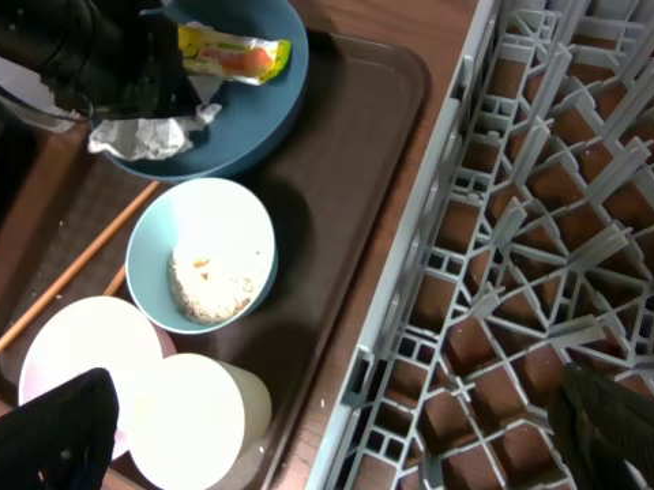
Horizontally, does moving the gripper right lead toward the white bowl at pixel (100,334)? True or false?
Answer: False
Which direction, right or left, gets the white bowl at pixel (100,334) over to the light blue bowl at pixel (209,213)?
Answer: Right
